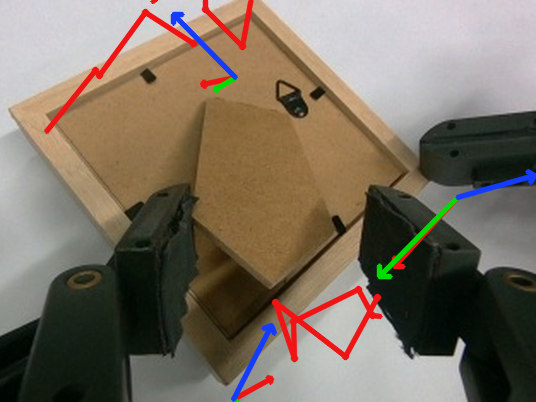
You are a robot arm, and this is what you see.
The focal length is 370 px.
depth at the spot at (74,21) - 18.1 centimeters
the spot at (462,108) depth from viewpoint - 22.8 centimeters
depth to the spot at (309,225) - 10.0 centimeters
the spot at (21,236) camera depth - 13.9 centimeters
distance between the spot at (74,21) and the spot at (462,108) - 22.1 centimeters
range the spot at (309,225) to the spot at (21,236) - 11.5 centimeters
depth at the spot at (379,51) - 22.7 centimeters
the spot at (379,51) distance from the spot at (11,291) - 22.5 centimeters
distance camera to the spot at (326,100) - 16.7 centimeters
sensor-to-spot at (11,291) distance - 13.2 centimeters
